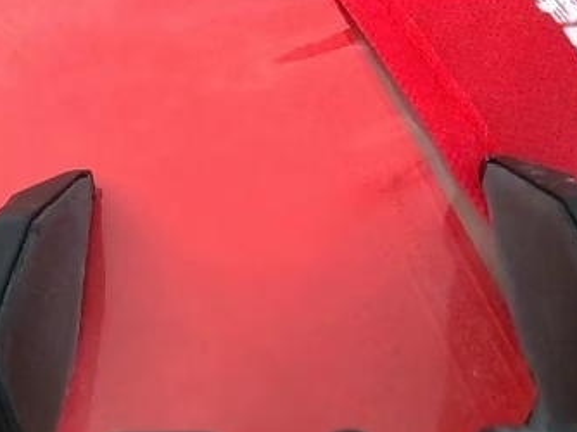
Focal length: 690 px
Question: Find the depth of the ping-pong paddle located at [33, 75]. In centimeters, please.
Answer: About 13.6 cm.

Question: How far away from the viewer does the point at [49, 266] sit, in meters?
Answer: Its depth is about 0.100 m.

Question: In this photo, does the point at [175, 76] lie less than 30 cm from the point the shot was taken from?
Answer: yes

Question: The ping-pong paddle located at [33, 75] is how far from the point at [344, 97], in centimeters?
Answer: It comes to 6.5 cm.

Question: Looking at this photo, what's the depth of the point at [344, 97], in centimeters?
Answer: Close to 14.6 cm.

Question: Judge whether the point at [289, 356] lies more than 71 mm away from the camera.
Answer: yes

